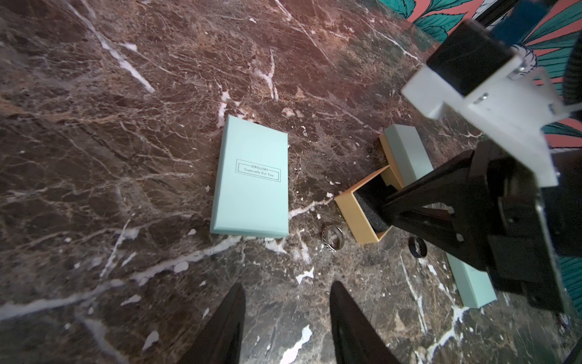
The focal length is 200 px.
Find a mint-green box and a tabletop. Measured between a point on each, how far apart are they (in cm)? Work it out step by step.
Mint-green box: pixel (251, 177), depth ≈ 14.5 cm
Tabletop: pixel (126, 126), depth ≈ 14.4 cm
Offset across the image ≈ 9.5 cm
Depth offset = 14.5 - 14.4 = 0.1 cm
Total distance = √(offset across the image² + depth offset²) = √(9.5² + 0.1²) = 9.5 cm
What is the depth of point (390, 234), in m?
0.232
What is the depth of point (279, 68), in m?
0.242
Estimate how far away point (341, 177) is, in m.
0.227
